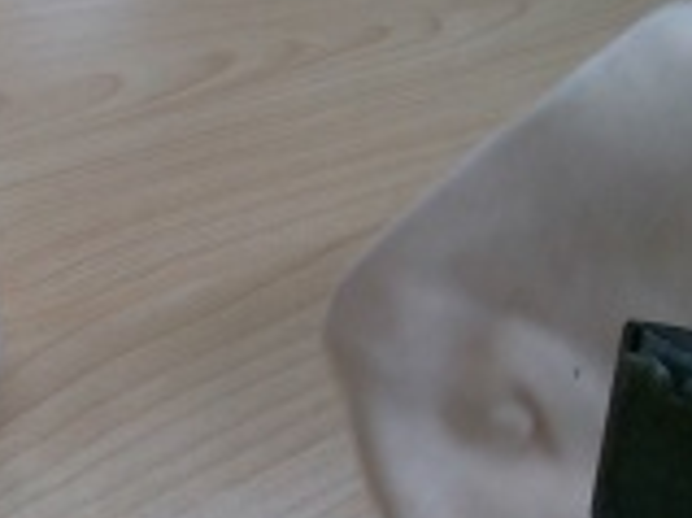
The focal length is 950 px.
**Question:** How much distance separates the camera from the surface at x=176, y=171? No need to be exact.
**Answer:** 28 centimeters

**Question:** Report the point-to-point distance between the surface at x=102, y=67 and the surface at x=176, y=171. No need to be exact.
**Answer:** 6 centimeters

**Question:** am i right that the surface at x=80, y=415 is further from camera than the surface at x=102, y=67
(yes/no)
**Answer:** no

**Question:** Would you say the surface at x=302, y=32 sits under 23 centimeters away from the camera? (yes/no)
**Answer:** no

**Question:** Could you estimate how far the surface at x=493, y=6 is from the camera? No need to be exact.
**Answer:** 46 centimeters

**Question:** Does the surface at x=346, y=198 or the surface at x=450, y=80 sit farther from the camera?
**Answer:** the surface at x=450, y=80

**Question:** How far apart are the surface at x=346, y=198 and the surface at x=302, y=32 in real space, point to point? No need to be exact.
**Answer:** 11 centimeters

